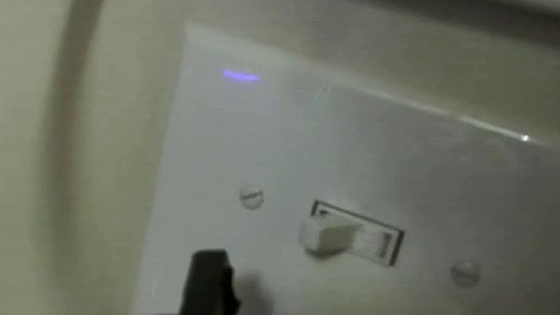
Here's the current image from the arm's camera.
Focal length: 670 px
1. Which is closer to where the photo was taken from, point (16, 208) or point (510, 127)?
point (510, 127)
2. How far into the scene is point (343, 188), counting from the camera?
17.5 cm
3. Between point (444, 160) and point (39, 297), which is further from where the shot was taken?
point (39, 297)
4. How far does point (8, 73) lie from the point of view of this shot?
21.2 cm
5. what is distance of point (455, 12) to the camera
16.3 cm
